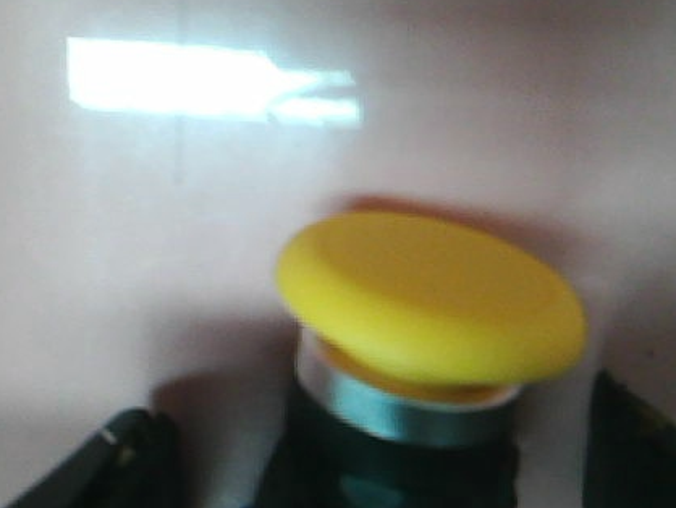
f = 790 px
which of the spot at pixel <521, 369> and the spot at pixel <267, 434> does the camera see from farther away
the spot at pixel <267, 434>

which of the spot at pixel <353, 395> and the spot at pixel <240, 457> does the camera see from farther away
the spot at pixel <240, 457>

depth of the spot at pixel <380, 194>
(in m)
0.119 m

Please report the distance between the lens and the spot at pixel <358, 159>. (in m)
0.118 m

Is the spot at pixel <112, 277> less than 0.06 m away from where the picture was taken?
no

